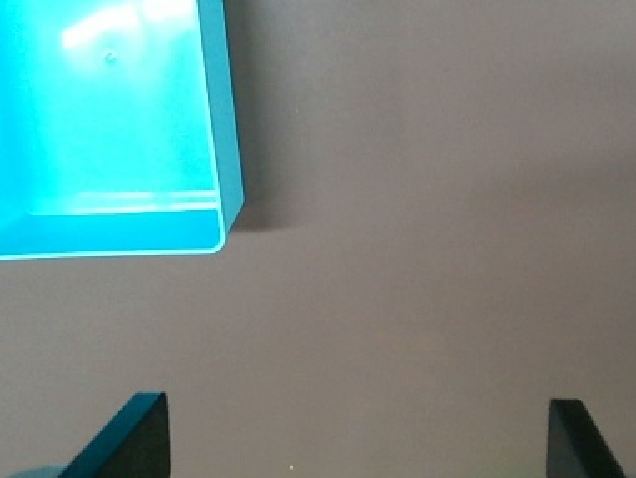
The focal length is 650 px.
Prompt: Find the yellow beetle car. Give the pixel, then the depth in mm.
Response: Not in this picture.

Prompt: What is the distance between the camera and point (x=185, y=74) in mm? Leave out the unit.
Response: 616

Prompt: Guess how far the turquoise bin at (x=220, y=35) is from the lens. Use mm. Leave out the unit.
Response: 584

